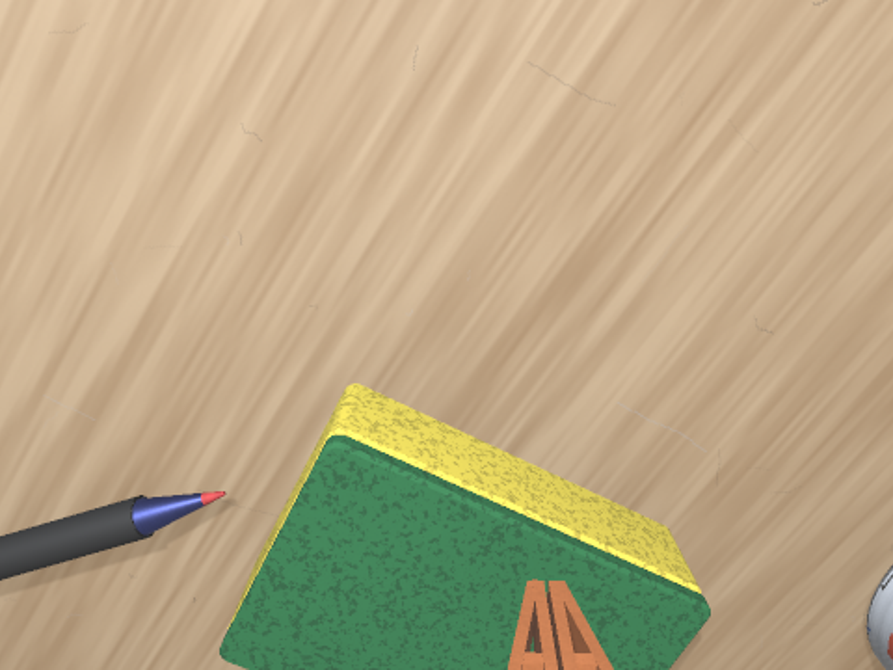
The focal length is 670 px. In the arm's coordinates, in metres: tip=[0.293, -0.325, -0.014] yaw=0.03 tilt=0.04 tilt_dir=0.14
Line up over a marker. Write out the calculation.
Marker: at (66, 538)
Where the gripper would land: (535, 547)
Error right in the image: about -0.129 m
Error up in the image: about -0.014 m
Image right, in the arm's axes = (cos(yaw), sin(yaw)) = (cos(0.03), sin(0.03)) = (1.000, 0.030)
Image up, in the arm's axes = (-sin(yaw), cos(yaw)) = (-0.030, 1.000)
Move = error right * image right + error up * image up = -0.129 * (1.000, 0.030) + (-0.014) * (-0.030, 1.000) = (-0.129, -0.018) m
Goal = tip + move = (0.293, -0.325) + (-0.129, -0.018) = (0.164, -0.343) m
Length of the move = sqrt((-0.129)^2 + (-0.018)^2) = 0.130 m
Already lined up (within 0.02 m)? 0.130 >= 0.02, so no
